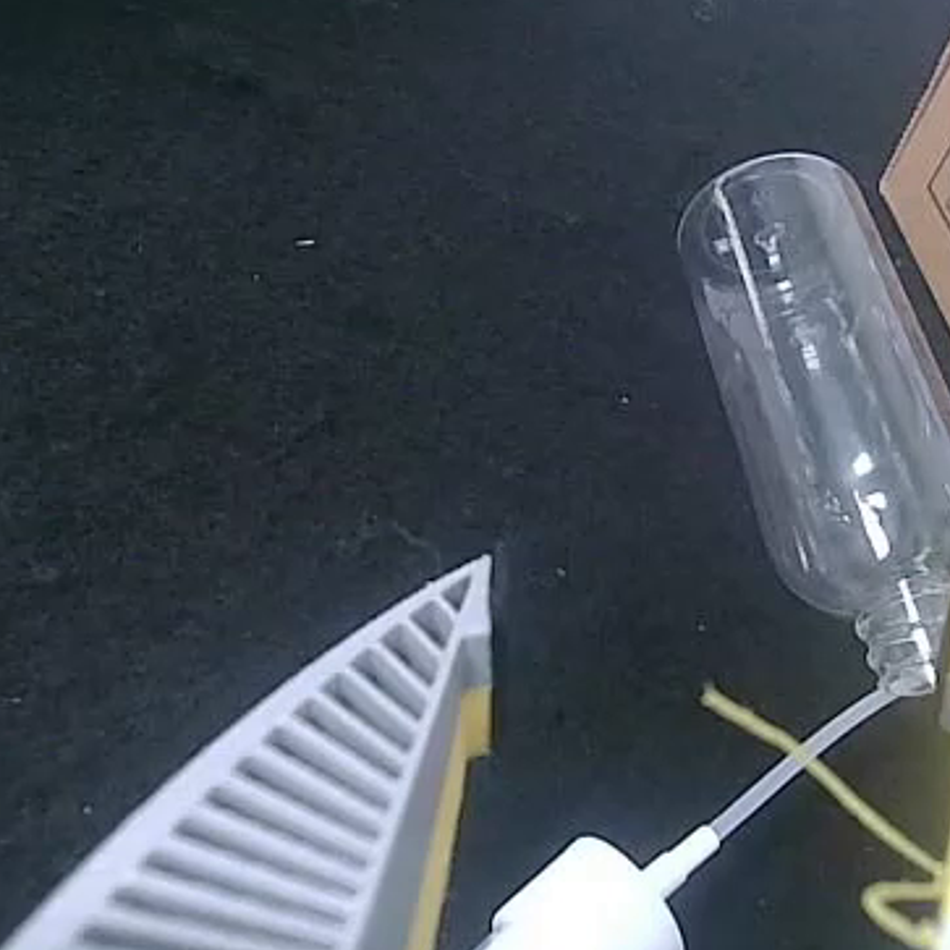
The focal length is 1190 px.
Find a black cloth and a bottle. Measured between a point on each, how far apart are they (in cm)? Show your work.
Black cloth: at (270, 147), depth ≈ 26.0 cm
Bottle: at (870, 501), depth ≈ 21.2 cm
Difference across the image ≈ 14.2 cm
Depth difference = 26.0 − 21.2 = 4.8 cm
Straight-line distance = √(difference across the image² + depth difference²) = √(14.2² + 4.8²) = 15.0 cm
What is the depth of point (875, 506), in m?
0.211
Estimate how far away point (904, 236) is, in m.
0.306
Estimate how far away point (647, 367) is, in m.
0.250
